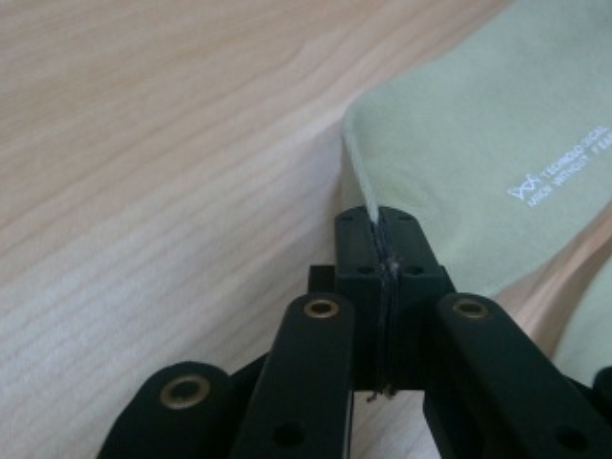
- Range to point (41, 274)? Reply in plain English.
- Roughly 11.9cm.
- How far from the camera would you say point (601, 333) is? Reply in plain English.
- The camera is 10.0cm from point (601, 333).
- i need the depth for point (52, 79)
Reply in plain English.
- Roughly 14.8cm from the viewpoint.
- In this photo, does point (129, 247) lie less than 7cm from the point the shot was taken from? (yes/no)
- no
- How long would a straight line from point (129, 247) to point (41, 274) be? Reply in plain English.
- It's about 2.4cm.
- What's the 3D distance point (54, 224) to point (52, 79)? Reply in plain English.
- Looks like 5.7cm.
